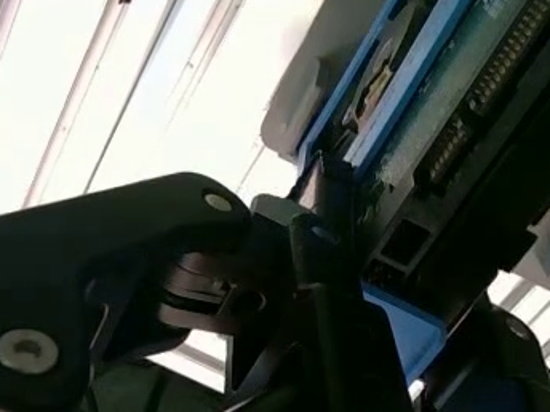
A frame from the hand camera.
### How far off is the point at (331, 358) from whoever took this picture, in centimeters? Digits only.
8.5

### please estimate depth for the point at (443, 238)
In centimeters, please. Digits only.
11.5

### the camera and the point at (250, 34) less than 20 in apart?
yep

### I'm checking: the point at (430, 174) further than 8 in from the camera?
nope

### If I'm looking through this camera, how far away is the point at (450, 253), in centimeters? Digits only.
11.6

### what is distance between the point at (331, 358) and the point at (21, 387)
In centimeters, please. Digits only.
3.8

